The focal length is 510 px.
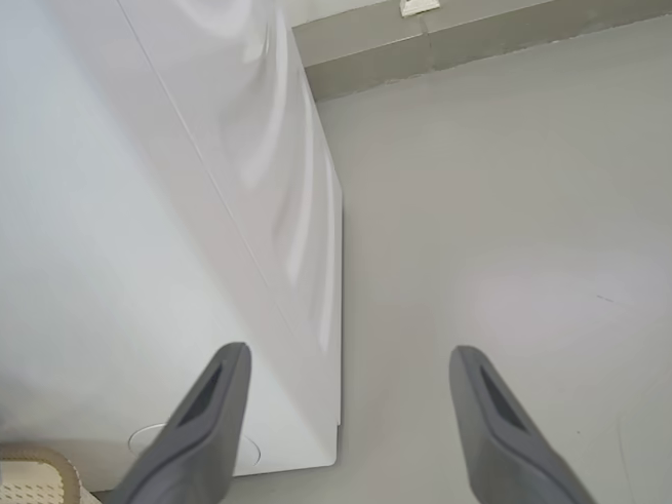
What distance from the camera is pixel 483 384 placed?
0.293ft

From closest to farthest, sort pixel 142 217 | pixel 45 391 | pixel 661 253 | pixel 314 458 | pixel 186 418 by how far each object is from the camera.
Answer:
pixel 186 418 → pixel 142 217 → pixel 45 391 → pixel 314 458 → pixel 661 253

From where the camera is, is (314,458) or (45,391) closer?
(45,391)

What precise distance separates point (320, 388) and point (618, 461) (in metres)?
0.235

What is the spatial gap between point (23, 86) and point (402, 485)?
380mm

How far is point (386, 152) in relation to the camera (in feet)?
2.620

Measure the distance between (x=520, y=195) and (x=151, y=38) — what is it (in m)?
0.507

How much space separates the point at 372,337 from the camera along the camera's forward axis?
1.763 ft

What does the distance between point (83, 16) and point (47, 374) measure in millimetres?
234

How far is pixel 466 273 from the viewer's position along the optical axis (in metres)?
0.567

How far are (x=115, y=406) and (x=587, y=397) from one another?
376mm

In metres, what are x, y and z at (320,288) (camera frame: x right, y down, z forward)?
(-0.014, 0.035, 0.481)

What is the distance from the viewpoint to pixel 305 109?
1.871ft

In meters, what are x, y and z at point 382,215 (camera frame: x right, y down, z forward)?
(0.063, -0.049, 0.686)

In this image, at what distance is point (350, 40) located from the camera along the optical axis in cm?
95.9

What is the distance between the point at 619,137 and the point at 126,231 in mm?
646

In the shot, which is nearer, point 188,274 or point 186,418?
point 186,418

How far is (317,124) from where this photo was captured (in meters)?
0.633

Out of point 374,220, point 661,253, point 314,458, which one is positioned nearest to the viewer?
point 314,458

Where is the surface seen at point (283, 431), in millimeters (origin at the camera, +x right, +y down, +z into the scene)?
(-39, 134, 372)

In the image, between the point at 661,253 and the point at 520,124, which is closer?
the point at 661,253

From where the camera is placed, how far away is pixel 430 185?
0.705 metres

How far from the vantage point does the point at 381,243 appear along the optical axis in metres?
0.645
